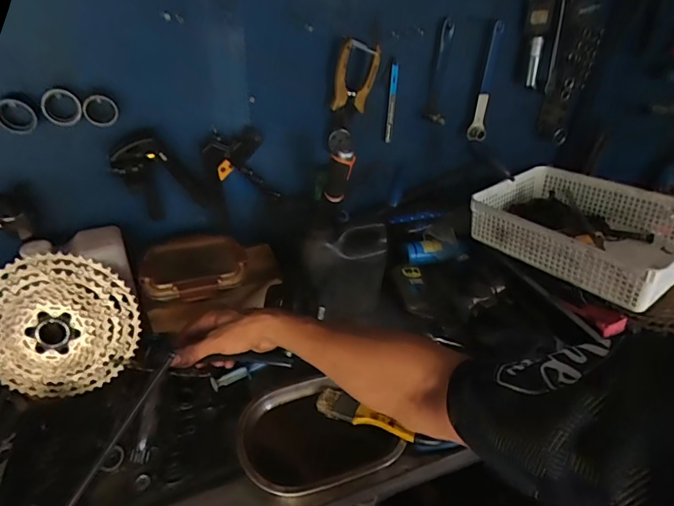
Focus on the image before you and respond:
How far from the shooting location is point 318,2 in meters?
0.596

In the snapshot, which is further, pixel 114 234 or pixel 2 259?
pixel 114 234

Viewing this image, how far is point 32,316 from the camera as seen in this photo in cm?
56.9

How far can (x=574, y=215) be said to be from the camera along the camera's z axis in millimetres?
865

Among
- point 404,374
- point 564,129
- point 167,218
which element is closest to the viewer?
point 404,374

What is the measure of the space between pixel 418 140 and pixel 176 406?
22.13 inches

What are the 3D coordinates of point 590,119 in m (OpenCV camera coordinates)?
(0.500, -0.262, 0.883)

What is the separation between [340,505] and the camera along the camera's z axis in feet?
1.737

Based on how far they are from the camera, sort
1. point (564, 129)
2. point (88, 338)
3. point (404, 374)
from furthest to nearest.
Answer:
point (564, 129) > point (88, 338) > point (404, 374)

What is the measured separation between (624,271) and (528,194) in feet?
1.046

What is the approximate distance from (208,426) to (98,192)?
14.15 inches

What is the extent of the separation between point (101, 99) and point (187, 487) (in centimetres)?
47.7

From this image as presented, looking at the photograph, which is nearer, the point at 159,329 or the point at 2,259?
the point at 2,259

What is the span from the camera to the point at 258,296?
2.360 ft

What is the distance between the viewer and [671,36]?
0.879m

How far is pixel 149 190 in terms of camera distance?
2.035 ft

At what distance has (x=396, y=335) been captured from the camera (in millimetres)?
759

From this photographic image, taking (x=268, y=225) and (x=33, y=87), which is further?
(x=268, y=225)

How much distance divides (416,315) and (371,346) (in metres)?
0.327

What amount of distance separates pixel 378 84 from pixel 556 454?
1.796 feet

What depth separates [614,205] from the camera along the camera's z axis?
33.12 inches

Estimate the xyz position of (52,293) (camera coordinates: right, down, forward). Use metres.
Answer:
(-0.366, 0.052, 0.577)

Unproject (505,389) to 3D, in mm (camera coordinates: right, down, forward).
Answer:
(116, 94, 309)
